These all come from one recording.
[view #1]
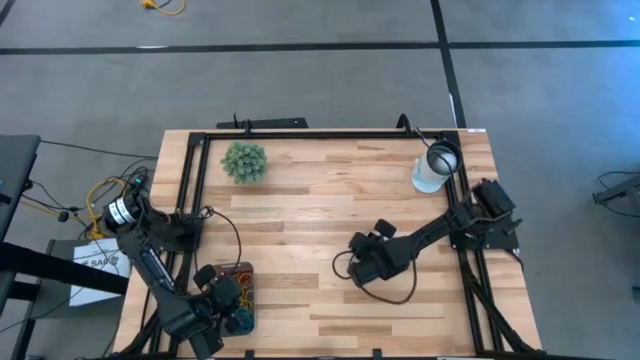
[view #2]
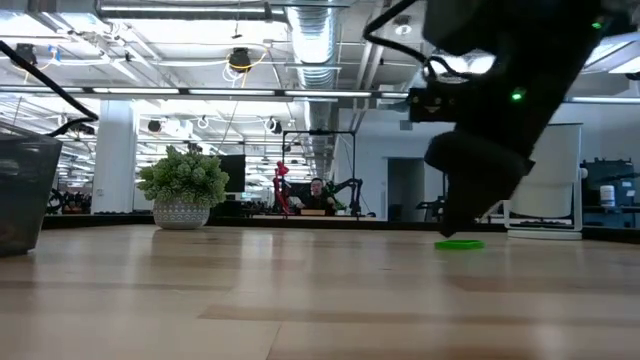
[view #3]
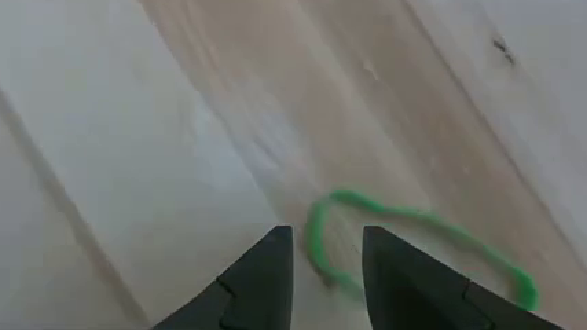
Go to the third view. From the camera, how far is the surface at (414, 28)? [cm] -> ~15.2 cm
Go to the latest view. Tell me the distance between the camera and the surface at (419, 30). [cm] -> ~15.3 cm
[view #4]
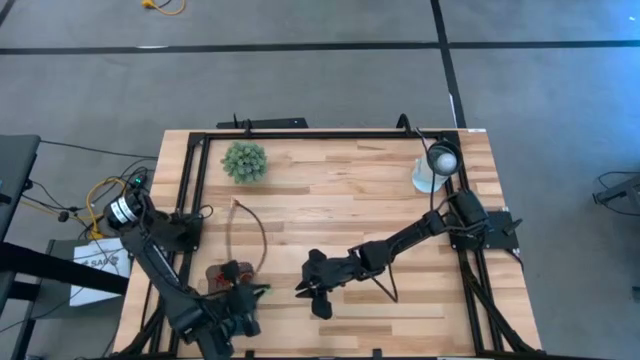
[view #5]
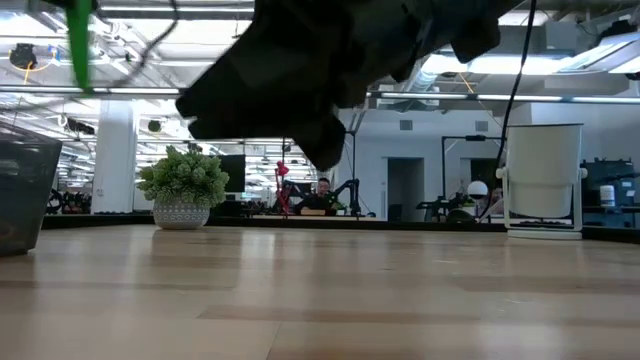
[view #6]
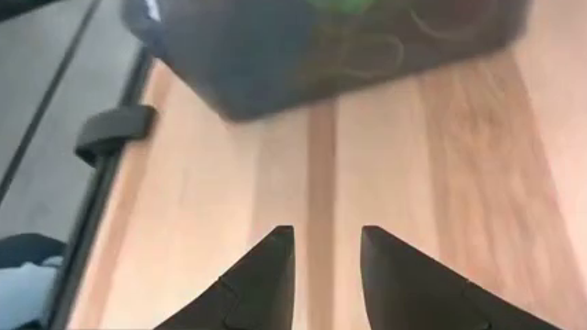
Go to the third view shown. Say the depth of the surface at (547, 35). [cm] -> ~16.8 cm
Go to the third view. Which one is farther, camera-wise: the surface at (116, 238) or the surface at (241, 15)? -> the surface at (241, 15)
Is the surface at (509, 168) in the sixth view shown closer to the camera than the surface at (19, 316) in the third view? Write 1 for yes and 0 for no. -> 0
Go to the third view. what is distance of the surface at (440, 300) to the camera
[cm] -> ~6.9 cm
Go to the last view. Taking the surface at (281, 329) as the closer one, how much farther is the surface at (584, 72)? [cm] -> ~12.5 cm
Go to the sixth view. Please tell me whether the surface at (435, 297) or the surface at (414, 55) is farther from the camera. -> the surface at (414, 55)
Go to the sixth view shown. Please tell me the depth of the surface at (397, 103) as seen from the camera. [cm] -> ~22.9 cm
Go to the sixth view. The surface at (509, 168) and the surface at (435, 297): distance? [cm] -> ~13.9 cm
